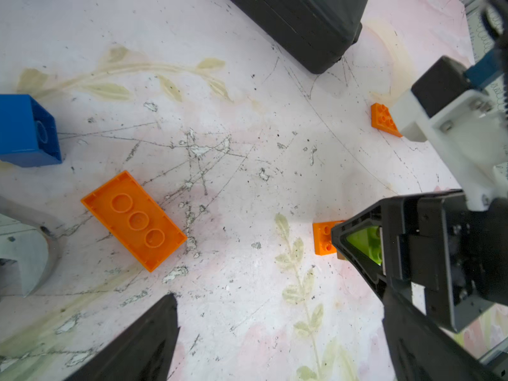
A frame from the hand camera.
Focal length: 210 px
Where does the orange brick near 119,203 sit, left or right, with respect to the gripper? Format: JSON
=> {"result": "left"}
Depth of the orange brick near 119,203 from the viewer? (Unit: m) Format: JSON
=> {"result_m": 0.149}
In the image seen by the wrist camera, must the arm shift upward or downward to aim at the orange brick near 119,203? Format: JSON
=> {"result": "up"}
